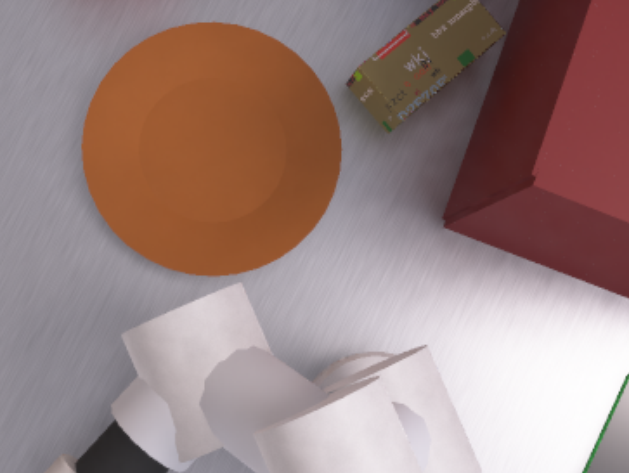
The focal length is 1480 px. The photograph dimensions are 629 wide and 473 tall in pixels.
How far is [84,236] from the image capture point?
1.322 m

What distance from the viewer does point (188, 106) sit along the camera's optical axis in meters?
1.339

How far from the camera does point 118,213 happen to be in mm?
1313

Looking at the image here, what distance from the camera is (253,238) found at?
132.8 cm

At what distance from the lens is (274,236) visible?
4.359 ft

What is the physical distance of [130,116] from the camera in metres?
1.328

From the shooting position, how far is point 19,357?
1.307 meters

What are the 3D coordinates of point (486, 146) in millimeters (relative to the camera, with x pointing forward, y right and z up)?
(1273, 148, 78)

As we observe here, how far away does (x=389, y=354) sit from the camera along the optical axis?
1.312 meters

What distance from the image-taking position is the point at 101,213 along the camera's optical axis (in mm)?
1309
